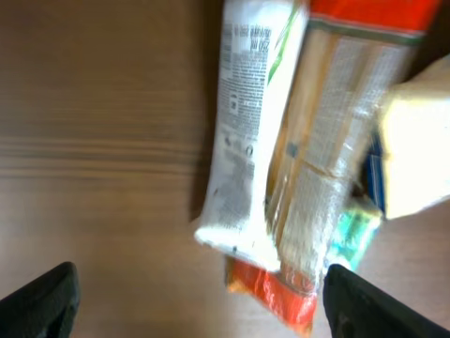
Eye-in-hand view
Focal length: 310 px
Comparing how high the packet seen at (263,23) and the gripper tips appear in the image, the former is higher.
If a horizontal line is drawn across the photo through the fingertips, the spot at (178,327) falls below it.
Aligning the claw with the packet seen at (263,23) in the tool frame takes 3.6 cm right and 7.4 cm up.
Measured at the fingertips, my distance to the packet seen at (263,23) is 14.6 cm.
